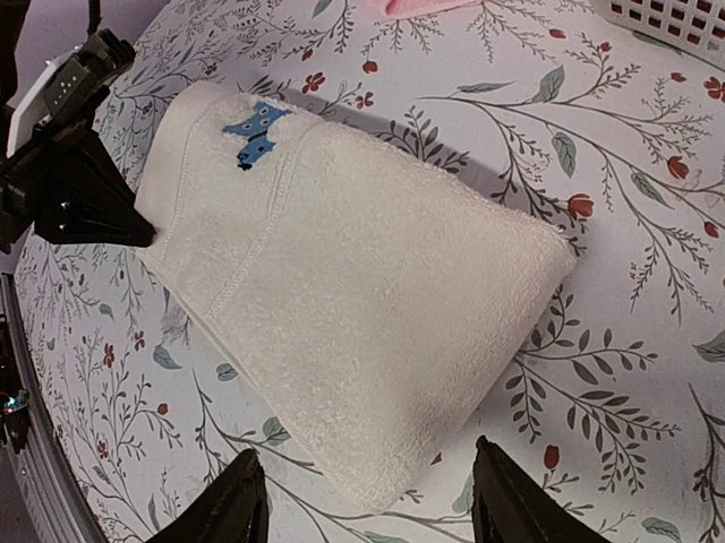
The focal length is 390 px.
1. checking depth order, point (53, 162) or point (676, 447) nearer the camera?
Comparing point (53, 162) with point (676, 447), the nearer to the camera is point (676, 447).
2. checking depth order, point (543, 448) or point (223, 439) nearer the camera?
Comparing point (543, 448) with point (223, 439), the nearer to the camera is point (543, 448).
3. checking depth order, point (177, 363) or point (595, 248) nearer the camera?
Comparing point (177, 363) with point (595, 248), the nearer to the camera is point (595, 248).
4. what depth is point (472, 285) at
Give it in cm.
In camera coordinates, point (472, 285) has a depth of 13.0cm.
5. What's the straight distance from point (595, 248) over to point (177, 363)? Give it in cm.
Between point (595, 248) and point (177, 363), the distance is 23.3cm.
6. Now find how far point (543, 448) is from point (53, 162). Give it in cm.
The segment joining point (53, 162) and point (543, 448) has a length of 28.4cm.
